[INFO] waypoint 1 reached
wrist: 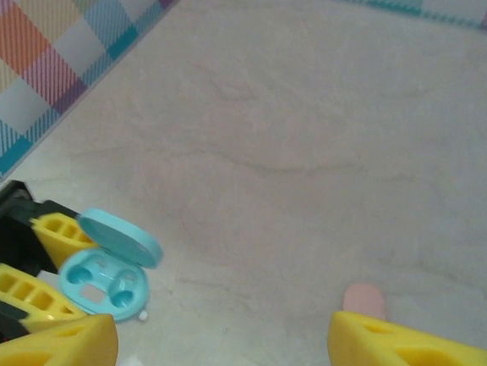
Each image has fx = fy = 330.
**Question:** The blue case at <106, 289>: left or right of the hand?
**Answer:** left

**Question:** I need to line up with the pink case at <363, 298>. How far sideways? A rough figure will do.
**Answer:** right 15cm

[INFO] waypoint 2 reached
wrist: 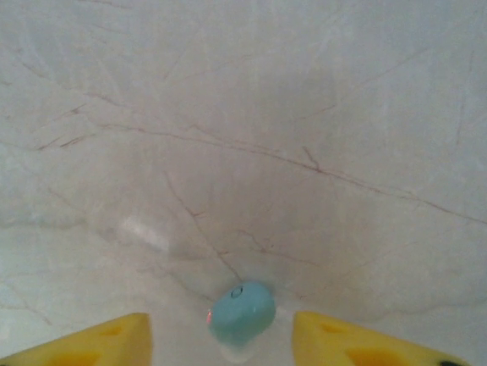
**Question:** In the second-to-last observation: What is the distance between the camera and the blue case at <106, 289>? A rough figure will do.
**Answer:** 20cm

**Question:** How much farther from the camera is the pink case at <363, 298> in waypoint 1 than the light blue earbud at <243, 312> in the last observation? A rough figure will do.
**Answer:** 25cm

